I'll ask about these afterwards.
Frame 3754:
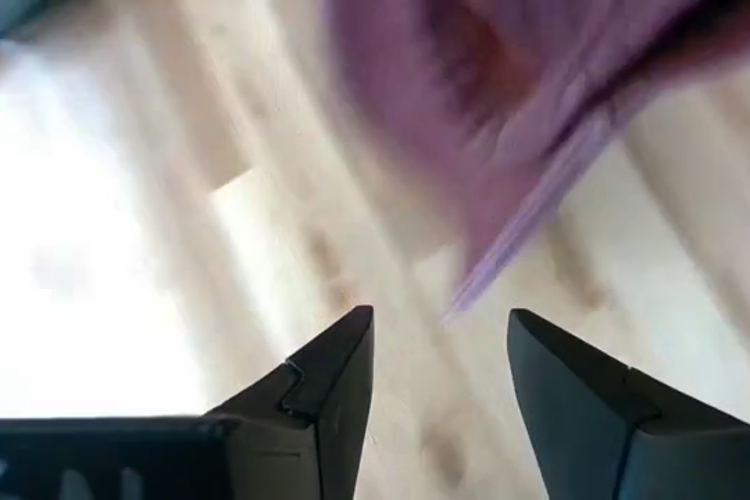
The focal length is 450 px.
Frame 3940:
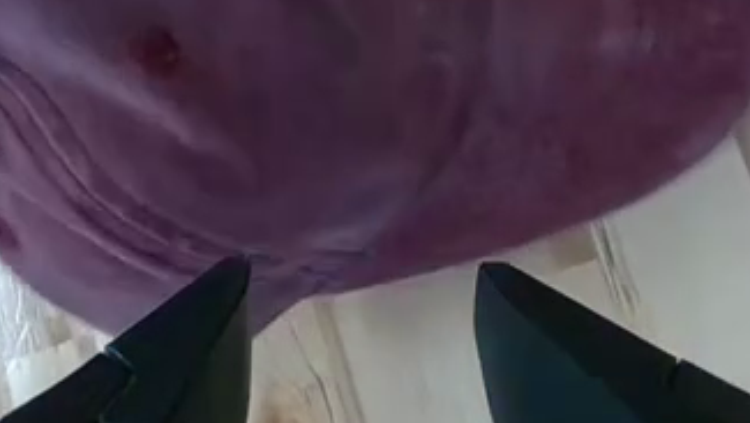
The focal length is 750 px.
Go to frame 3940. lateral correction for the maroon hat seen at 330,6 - 0.7 cm to the left.
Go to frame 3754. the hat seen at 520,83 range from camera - 23.3 cm.
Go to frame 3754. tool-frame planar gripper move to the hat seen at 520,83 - 4.6 cm to the right, then 5.9 cm up.
